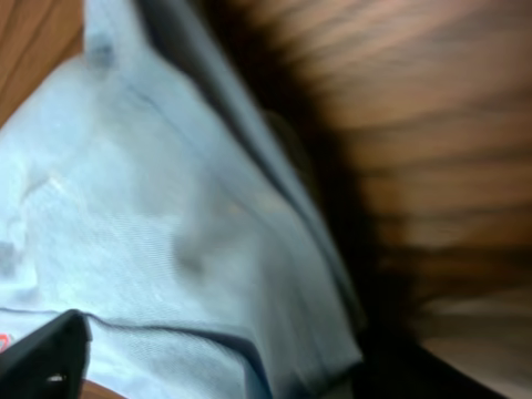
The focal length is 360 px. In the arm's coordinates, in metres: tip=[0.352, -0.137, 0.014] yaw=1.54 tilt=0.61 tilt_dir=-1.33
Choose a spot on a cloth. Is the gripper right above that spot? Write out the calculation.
Cloth: at (124, 222)
Where the gripper would land: (241, 297)
Offset right in the picture ≈ -0.047 m
Offset up in the picture ≈ 0.007 m
Picture right, in the arm's axes = (cos(yaw), sin(yaw)) = (cos(1.54), sin(1.54)) = (0.031, 1.000)
Picture up, in the arm's axes = (-sin(yaw), cos(yaw)) = (-1.000, 0.031)
Move = offset right · picture right + offset up · picture up = -0.047 · (0.031, 1.000) + 0.007 · (-1.000, 0.031) = (-0.008, -0.047) m
Goal = tip + move = (0.352, -0.137) + (-0.008, -0.047) = (0.344, -0.184) m
Distance to move = √((-0.008)² + (-0.047)²) = 0.048 m
Lined up (within 0.02 m)? 0.048 ≥ 0.02, so no
